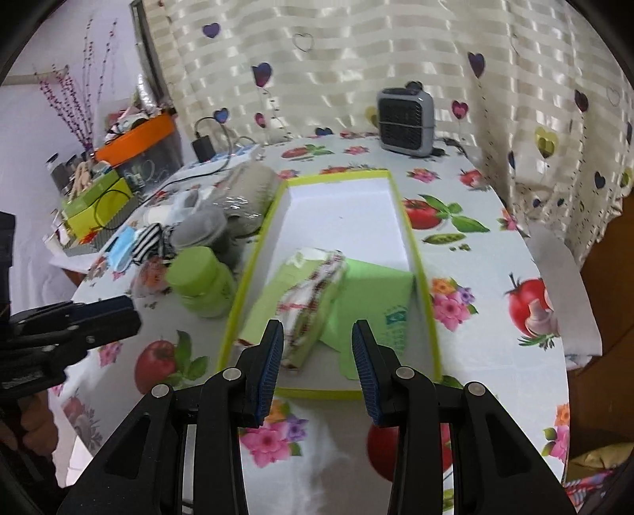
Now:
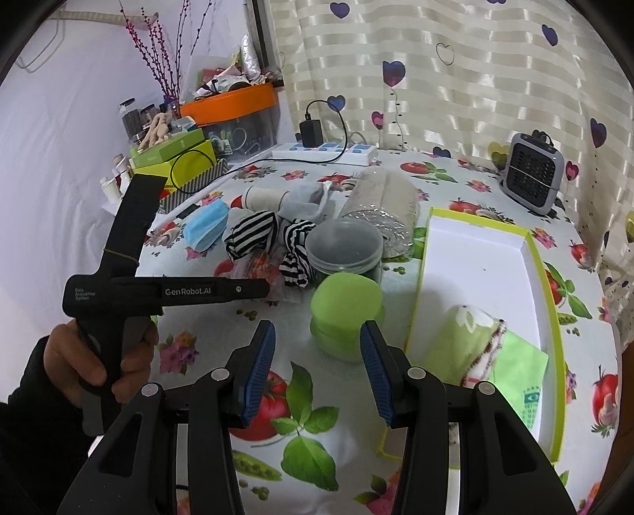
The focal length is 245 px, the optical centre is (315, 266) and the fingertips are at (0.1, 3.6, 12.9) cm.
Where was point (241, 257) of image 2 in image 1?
[141, 264]
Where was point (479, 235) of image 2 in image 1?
[341, 190]
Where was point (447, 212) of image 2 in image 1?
[302, 179]
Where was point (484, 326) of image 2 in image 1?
[314, 260]
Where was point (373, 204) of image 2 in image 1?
[223, 193]
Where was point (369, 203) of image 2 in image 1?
[221, 194]
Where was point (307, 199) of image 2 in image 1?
[182, 205]
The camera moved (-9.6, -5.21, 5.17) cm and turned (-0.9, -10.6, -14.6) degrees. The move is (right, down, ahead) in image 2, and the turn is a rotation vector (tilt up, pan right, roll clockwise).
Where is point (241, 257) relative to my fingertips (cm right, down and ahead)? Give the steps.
Same point in image 1: (141, 264)
Lens distortion: too large to triangulate
Depth ≈ 27.8 cm
Right of the camera ≈ -8.7 cm
Down from the camera ≈ -1.0 cm
From the fingertips = (right, down, depth) − fingertips = (-8.7, -1.0, 27.8) − (0.1, 3.6, 12.9) = (-8.8, -4.6, 14.9) cm
Would the fingertips close on that exact spot? no
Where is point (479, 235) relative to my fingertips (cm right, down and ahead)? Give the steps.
Same point in image 1: (341, 190)
Lens distortion: too large to triangulate
Depth ≈ 26.9 cm
Right of the camera ≈ 21.8 cm
Down from the camera ≈ -4.1 cm
From the fingertips = (right, down, depth) − fingertips = (21.8, -4.1, 26.9) − (0.1, 3.6, 12.9) = (21.7, -7.7, 14.0) cm
Would the fingertips close on that exact spot? no
